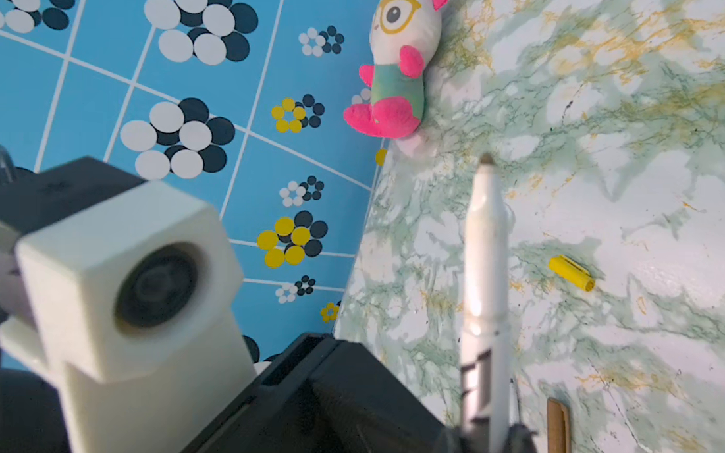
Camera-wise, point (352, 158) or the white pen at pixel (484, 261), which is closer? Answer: the white pen at pixel (484, 261)
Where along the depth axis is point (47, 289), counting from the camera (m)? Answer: 0.104 metres
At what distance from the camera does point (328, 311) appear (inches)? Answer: 30.8 inches
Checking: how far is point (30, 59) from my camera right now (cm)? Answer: 56.4 centimetres
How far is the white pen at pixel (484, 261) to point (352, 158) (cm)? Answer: 65.7 centimetres
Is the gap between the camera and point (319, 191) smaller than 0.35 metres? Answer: no
